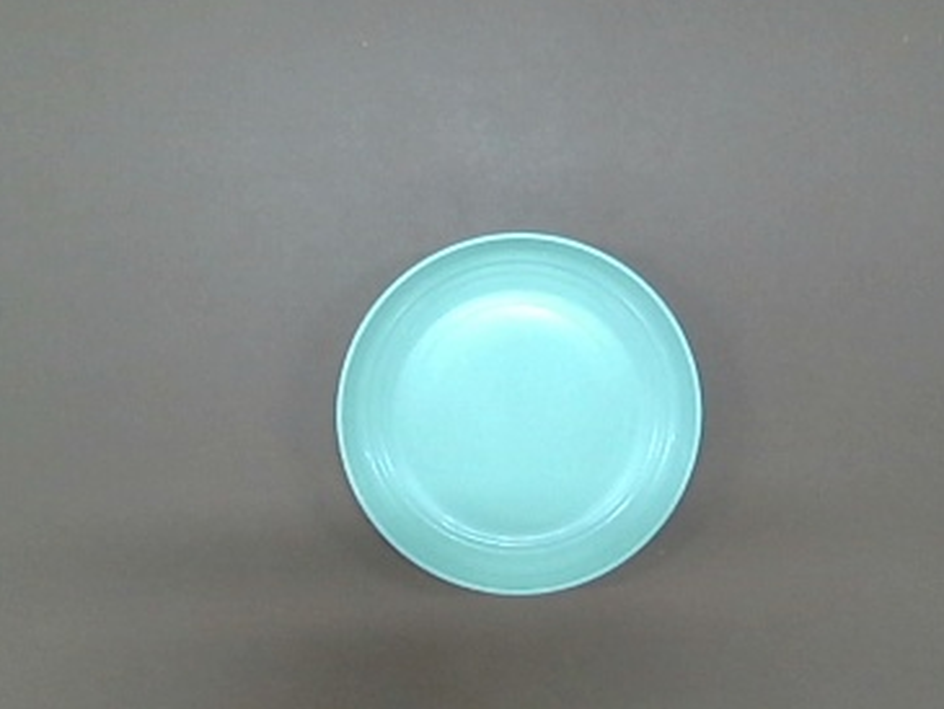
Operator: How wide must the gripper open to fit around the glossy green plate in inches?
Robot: About 7.7 inches
